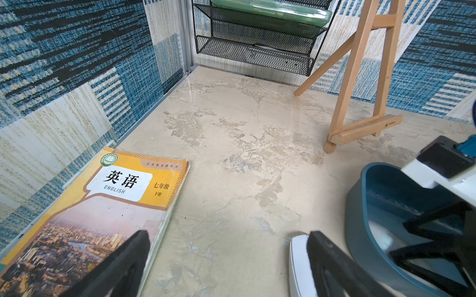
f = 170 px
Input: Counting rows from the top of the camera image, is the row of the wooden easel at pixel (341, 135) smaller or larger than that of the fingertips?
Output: smaller
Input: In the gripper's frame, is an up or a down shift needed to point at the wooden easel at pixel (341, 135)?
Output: down
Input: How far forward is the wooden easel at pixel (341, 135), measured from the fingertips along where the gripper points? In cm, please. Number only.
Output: 22.6
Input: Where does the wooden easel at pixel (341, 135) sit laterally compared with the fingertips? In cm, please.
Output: 21.1 right
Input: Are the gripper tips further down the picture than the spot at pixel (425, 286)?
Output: no
